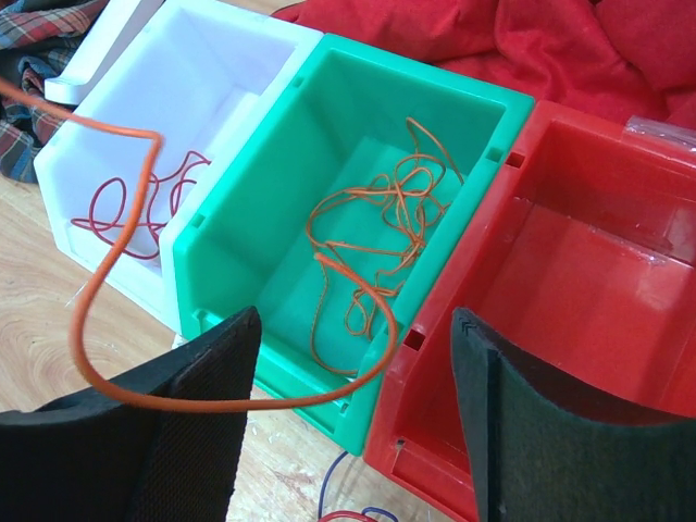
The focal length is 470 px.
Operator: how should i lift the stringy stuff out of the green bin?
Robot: pinch one strand and lift slowly so it doesn't knot
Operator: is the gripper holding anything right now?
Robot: its fingers are open with nothing clearly gripped between them, though an orange cord loops across in front of them.
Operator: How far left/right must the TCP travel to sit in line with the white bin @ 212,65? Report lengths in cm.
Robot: 11.1 cm to the left
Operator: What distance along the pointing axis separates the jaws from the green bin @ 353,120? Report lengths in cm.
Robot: 17.3 cm
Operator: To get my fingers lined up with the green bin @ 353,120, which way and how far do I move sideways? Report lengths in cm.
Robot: 0.8 cm to the left
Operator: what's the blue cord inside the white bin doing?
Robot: the cord in the white bin is red, and it's lying in loose loops
